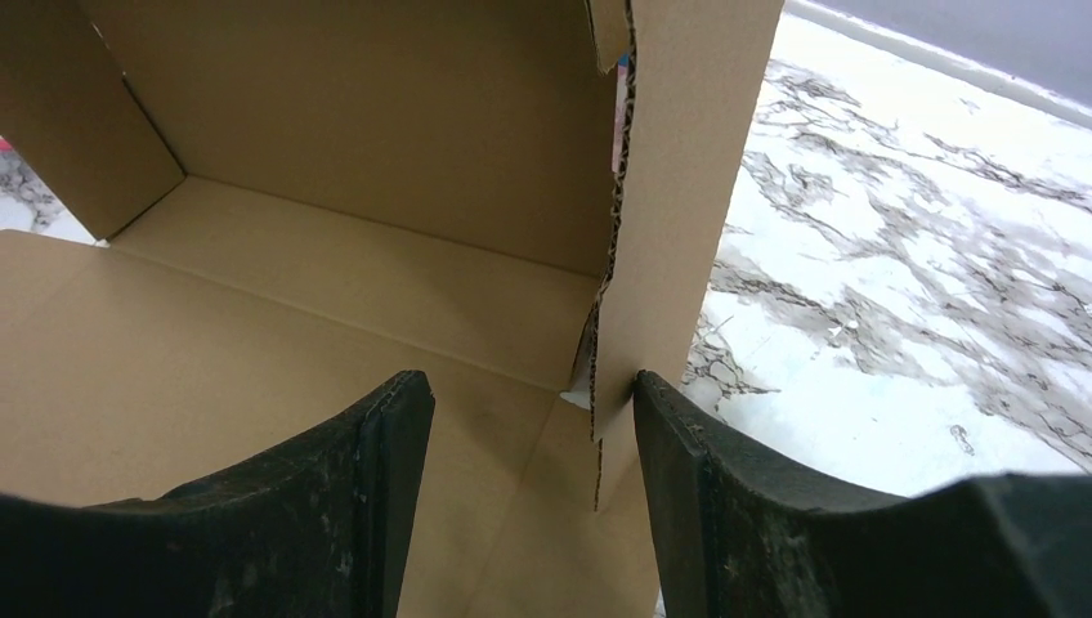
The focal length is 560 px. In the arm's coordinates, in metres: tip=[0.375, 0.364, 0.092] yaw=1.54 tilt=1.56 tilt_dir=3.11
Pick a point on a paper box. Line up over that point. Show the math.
Paper box: pixel (322, 168)
Going straight down, the gripper lands at: (539, 491)
Gap right in the image ≈ -0.103 m
Gap up in the image ≈ 0.144 m
Image right, in the arm's axes = (cos(yaw), sin(yaw)) = (cos(1.54), sin(1.54)) = (0.031, 1.000)
Image up, in the arm's axes = (-sin(yaw), cos(yaw)) = (-1.000, 0.031)
Move = gap right · image right + gap up · image up = -0.103 · (0.031, 1.000) + 0.144 · (-1.000, 0.031) = (-0.147, -0.099) m
New position = tip + move = (0.375, 0.364) + (-0.147, -0.099) = (0.228, 0.265) m
Length of the move = √((-0.147)² + (-0.099)²) = 0.177 m
Lined up before the move (within 0.02 m)? 0.177 ≥ 0.02, so no
